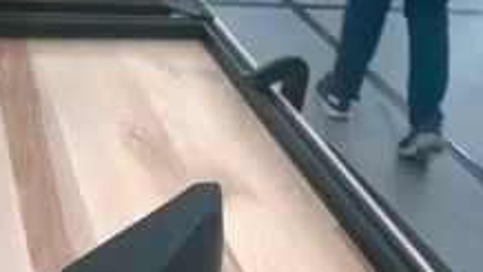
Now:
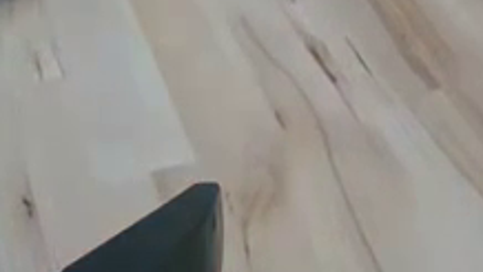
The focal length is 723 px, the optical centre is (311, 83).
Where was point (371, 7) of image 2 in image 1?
out of view
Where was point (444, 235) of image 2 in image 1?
out of view
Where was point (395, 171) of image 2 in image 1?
out of view
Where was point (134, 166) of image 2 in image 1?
out of view
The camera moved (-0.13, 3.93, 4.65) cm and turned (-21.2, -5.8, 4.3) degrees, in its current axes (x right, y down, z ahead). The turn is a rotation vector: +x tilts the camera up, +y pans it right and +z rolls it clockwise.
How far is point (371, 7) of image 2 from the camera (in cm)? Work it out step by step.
Same point in image 1: out of view, so can't triangulate
Estimated depth ≈ 41.1 cm
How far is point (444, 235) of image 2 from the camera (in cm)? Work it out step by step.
Same point in image 1: out of view, so can't triangulate
Estimated depth ≈ 31.0 cm
